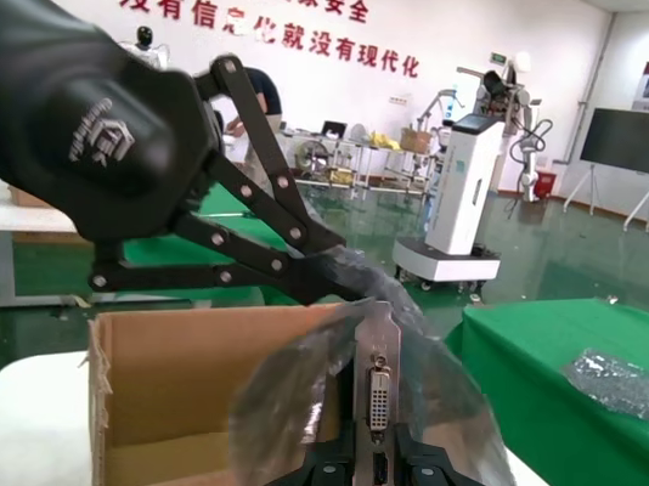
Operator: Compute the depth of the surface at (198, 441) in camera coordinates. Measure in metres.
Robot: 0.54
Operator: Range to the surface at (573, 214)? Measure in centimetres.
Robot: 665
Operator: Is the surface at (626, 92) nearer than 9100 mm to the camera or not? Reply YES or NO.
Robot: YES
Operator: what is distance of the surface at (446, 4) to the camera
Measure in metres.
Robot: 5.91
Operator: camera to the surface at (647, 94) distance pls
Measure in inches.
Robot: 247
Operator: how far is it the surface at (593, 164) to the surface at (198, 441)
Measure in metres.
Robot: 7.41
